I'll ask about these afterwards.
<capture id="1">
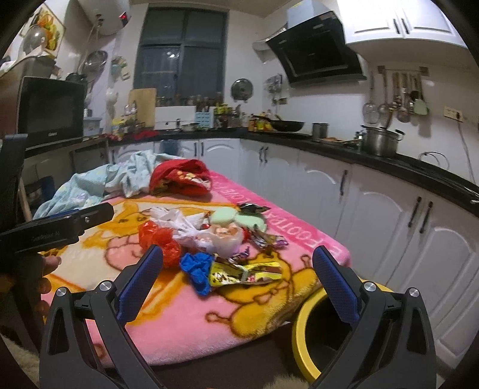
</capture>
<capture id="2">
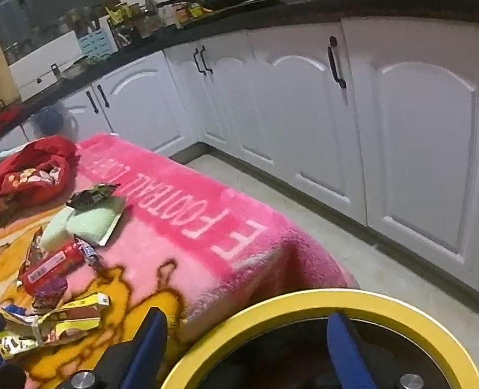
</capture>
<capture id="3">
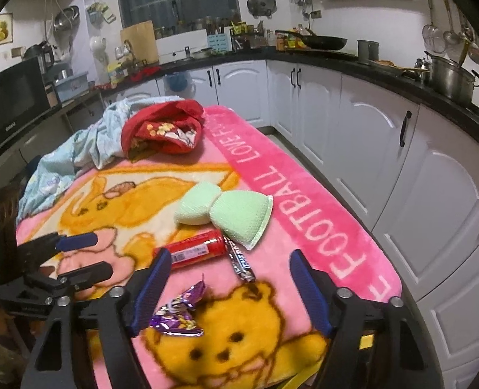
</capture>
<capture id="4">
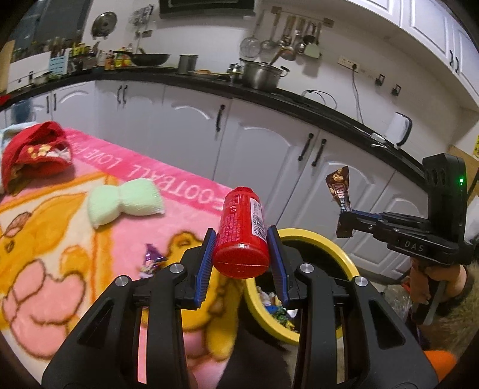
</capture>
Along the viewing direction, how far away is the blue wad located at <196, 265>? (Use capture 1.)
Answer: approx. 26.3 cm
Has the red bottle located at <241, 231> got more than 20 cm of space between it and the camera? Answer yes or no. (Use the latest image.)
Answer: no
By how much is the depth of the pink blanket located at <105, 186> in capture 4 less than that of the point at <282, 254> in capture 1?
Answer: 9.6 cm
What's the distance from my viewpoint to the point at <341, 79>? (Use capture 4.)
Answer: approx. 91.1 cm
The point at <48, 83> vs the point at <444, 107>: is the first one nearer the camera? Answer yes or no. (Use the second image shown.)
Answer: no
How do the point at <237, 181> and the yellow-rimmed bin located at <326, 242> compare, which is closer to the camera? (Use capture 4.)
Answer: the yellow-rimmed bin located at <326, 242>
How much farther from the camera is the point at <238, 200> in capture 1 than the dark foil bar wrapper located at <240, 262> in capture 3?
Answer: 40.0 cm
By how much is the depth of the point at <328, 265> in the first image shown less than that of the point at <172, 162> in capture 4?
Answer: 93.2 cm
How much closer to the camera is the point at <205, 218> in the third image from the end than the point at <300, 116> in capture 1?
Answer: 132.0 cm
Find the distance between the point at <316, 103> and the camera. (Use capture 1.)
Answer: approx. 146.4 cm
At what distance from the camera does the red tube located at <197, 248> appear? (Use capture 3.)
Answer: approx. 22.5 cm
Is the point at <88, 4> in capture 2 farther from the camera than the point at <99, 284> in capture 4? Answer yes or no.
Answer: yes
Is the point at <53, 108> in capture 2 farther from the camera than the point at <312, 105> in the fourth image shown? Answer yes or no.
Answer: yes
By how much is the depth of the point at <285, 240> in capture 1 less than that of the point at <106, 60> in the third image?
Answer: 88.5 cm
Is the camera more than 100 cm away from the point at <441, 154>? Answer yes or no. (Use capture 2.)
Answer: no
